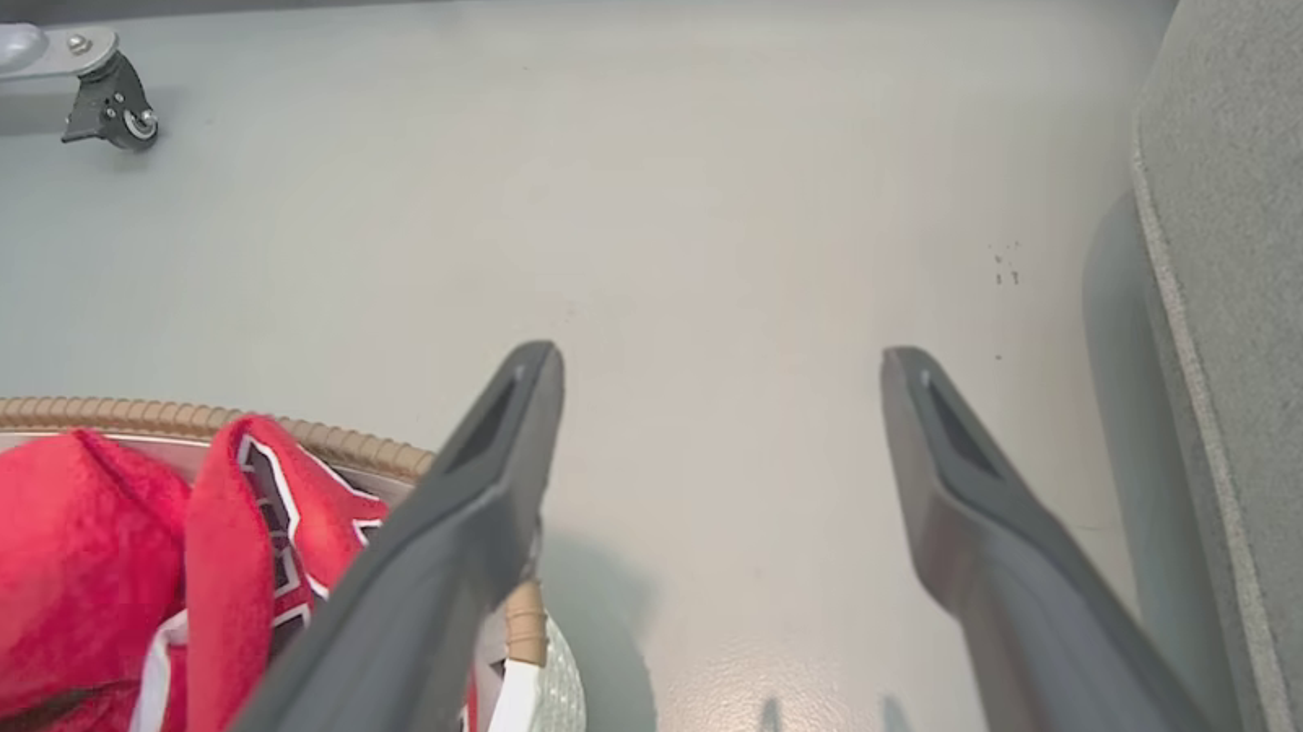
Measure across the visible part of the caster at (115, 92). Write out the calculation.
Actual span ~ 6.1 cm
Endpoints: (109, 141), (121, 54)
Span in the image = sqrt((121 - 109)**2 + (141 - 54)**2) = 88 px
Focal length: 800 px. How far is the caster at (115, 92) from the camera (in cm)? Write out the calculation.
Depth = focal length * actual span / span in the image = 800 * 6.1 / 88 = 55.5 cm
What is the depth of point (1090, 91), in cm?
48.5
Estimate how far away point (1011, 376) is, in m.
0.39
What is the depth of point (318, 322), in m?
0.47
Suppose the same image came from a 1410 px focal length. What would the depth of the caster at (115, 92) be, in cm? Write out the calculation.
Depth = focal length * actual span / span in the image = 1410 * 6.1 / 88 = 97.7 cm
